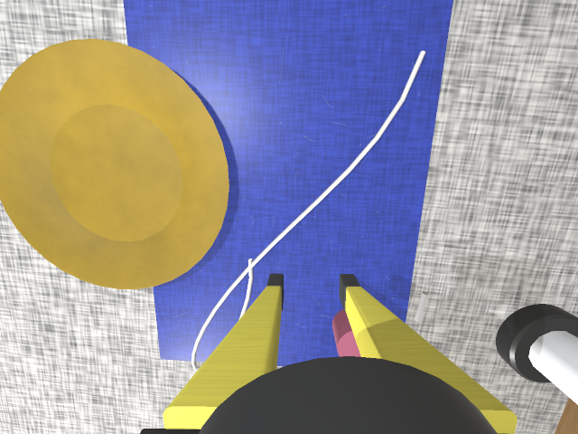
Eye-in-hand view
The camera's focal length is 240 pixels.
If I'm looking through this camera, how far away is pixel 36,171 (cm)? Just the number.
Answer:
26.1
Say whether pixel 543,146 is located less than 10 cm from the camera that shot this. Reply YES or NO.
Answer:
NO
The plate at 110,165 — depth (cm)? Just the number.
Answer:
25.9
